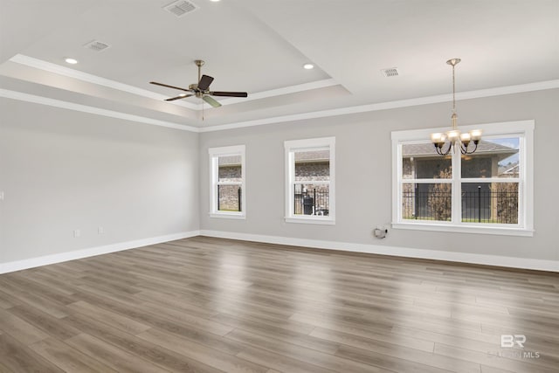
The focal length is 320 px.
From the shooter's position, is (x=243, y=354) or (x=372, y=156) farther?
(x=372, y=156)

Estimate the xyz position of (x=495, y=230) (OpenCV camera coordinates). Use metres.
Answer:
(3.29, 0.67, 4.83)

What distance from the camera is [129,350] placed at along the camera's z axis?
2422 mm

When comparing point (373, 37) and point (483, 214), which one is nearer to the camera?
point (373, 37)

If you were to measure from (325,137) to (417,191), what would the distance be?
196 centimetres

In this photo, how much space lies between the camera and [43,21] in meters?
2.83

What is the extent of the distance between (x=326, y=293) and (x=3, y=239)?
15.5 feet

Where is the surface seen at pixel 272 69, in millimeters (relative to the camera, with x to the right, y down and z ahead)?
(-113, -1777, 4812)

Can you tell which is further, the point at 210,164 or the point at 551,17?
the point at 210,164

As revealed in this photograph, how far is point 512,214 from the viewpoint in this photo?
4.95 m

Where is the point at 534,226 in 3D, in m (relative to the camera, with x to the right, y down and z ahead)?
(3.71, 0.59, 4.62)

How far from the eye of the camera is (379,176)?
5.69 meters

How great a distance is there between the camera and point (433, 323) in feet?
9.32

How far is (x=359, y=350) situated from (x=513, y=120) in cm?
434

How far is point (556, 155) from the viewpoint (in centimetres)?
450

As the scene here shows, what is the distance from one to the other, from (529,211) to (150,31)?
566cm

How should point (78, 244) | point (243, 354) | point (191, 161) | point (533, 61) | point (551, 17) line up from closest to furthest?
point (243, 354) < point (551, 17) < point (533, 61) < point (78, 244) < point (191, 161)

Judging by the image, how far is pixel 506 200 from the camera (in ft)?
16.4

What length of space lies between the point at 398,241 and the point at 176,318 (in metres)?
3.98

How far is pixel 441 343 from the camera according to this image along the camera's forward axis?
2.48 metres

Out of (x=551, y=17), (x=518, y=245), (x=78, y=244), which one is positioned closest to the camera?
(x=551, y=17)

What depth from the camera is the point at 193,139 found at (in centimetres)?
779

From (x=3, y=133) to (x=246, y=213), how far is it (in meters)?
4.40
